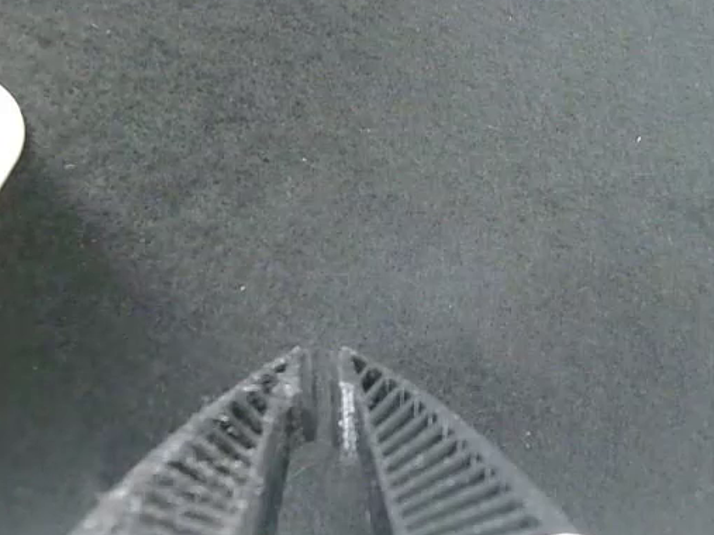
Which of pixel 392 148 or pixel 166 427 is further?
pixel 392 148

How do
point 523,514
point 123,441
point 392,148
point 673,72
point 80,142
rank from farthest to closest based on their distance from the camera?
point 673,72, point 392,148, point 80,142, point 123,441, point 523,514

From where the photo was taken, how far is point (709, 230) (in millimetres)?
215

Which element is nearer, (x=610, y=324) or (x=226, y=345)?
(x=226, y=345)

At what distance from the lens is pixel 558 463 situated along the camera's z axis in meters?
0.177

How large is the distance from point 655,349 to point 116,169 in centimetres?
16.6

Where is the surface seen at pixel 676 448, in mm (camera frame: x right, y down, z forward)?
(94, 53, 186)

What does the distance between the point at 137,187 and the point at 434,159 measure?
88 mm

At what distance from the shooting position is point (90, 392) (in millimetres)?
156

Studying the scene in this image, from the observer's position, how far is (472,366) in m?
0.180

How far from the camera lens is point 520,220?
7.86 inches

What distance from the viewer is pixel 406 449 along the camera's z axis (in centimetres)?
10.2

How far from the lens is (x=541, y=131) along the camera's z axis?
21.3 centimetres

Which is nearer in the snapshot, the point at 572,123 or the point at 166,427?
the point at 166,427

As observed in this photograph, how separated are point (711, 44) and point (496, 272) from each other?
0.450 ft

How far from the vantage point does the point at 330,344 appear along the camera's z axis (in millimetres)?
173

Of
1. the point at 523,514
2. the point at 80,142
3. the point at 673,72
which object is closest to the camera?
the point at 523,514

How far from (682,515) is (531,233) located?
9.2 cm

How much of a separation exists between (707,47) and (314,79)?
15.4 cm

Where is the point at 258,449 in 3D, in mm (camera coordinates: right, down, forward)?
(-16, 29, 102)

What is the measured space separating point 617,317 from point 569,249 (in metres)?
0.025

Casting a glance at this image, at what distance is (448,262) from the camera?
0.189 m

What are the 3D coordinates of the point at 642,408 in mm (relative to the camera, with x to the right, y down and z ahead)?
(84, 42, 188)
